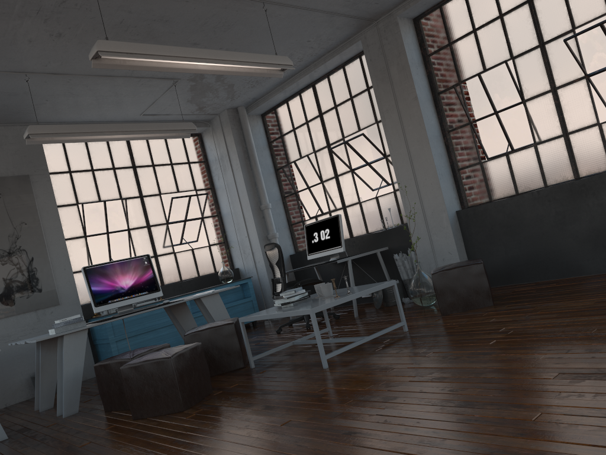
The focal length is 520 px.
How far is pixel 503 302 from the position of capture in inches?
184

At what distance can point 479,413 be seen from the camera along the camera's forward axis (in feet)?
7.30

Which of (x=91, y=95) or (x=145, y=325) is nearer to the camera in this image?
(x=91, y=95)

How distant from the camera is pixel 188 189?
324 inches

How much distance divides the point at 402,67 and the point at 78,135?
11.7 ft

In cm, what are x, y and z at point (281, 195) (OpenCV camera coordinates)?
(-34, -73, 830)

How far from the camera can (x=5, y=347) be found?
5.98 m

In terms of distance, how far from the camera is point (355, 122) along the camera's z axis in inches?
274

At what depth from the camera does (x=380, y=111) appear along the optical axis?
245 inches

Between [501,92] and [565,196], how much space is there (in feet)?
4.13

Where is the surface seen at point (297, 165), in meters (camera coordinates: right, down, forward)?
(-0.07, -1.13, 7.75)

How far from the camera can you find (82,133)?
5388 millimetres

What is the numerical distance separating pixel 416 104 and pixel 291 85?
7.00 ft

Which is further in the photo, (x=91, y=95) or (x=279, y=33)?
(x=91, y=95)

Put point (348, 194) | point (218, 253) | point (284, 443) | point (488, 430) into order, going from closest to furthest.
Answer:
1. point (488, 430)
2. point (284, 443)
3. point (348, 194)
4. point (218, 253)

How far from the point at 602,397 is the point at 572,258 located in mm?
3315

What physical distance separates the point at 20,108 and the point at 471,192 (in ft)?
17.2

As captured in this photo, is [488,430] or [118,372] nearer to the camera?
[488,430]

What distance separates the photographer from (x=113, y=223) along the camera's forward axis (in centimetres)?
733

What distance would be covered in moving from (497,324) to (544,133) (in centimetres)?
237

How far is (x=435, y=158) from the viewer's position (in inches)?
230

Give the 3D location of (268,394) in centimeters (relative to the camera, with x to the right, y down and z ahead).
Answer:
(-23, 101, 348)

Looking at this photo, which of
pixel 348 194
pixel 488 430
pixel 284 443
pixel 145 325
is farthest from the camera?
pixel 348 194
